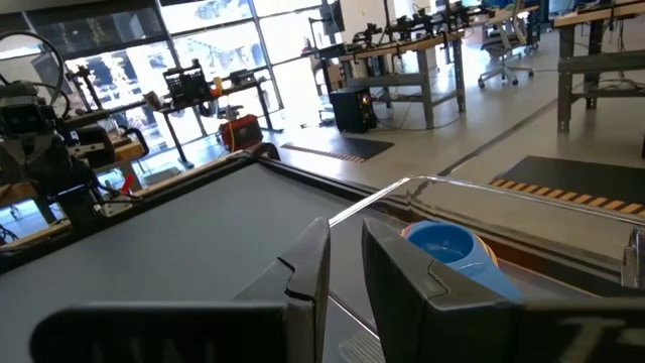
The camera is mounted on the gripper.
Relative to the camera, point 532,106 sits at a depth of 11.4 ft.
The direct distance between point 276,71 and point 226,222 works out to 15.6 ft.
The camera sees point 132,54 at a depth of 14.1 ft.
From where the picture was taken, point 276,71 is about 16.2 ft away.
